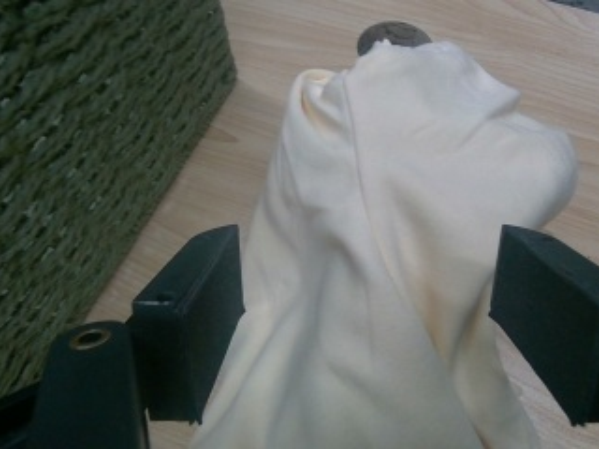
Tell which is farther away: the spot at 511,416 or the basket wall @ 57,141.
the basket wall @ 57,141
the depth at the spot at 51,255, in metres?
0.158 m
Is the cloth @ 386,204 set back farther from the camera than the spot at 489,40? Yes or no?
no
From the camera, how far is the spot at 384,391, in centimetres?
10.8 cm
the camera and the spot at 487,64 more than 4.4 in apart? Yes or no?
yes
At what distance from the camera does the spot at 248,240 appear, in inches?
7.9 in
